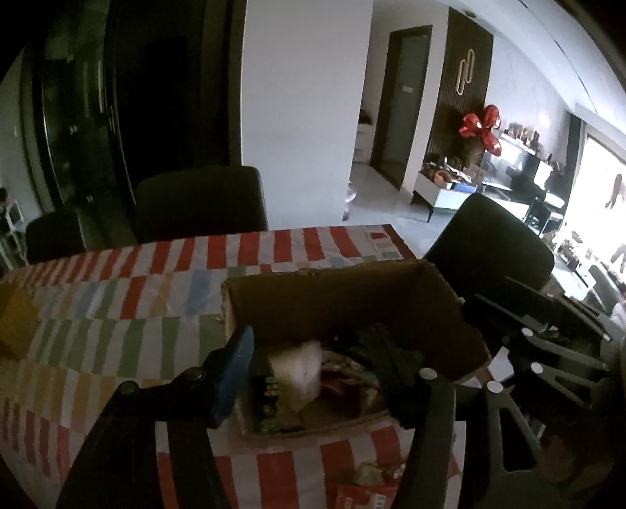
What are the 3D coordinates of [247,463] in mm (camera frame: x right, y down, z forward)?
(-75, 234, 207)

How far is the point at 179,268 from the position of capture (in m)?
0.432

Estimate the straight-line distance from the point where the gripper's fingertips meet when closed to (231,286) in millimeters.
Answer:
119

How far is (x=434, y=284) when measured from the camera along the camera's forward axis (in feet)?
0.846

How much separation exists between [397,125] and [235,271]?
3107mm

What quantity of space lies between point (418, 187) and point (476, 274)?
6.310 feet

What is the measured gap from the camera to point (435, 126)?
185.1cm

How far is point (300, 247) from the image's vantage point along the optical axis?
51.4 cm

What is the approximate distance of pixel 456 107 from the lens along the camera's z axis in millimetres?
1687

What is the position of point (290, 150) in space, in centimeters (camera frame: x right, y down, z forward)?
(-10.4, -60.0, 115.0)

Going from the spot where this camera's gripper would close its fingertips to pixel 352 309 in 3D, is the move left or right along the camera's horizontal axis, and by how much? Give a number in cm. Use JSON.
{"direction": "right", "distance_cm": 5.3}

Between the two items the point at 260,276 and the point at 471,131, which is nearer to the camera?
the point at 260,276

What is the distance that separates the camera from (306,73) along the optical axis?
0.871 m

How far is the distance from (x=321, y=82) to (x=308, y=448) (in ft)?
4.293

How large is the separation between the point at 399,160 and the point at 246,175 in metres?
2.737

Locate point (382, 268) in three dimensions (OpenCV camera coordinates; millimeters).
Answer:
(80, 2, 256)

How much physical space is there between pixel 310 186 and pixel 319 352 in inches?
46.21

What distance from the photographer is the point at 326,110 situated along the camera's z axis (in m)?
1.030

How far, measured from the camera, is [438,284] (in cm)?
25.2

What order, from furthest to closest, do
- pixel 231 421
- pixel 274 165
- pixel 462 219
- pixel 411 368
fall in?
pixel 274 165 > pixel 462 219 > pixel 231 421 > pixel 411 368

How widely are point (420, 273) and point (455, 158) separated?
2.547 meters

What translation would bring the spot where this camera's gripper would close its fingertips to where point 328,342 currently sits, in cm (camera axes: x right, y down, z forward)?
(2.4, 6.8, 18.4)

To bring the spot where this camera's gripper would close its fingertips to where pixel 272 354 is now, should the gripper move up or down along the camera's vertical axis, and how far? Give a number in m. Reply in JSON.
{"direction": "down", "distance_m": 0.082}

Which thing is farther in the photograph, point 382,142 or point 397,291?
point 382,142

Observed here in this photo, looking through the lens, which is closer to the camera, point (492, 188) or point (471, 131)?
point (471, 131)

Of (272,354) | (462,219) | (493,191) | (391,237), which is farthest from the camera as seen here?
(493,191)

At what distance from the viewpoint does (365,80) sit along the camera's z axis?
9.255 feet
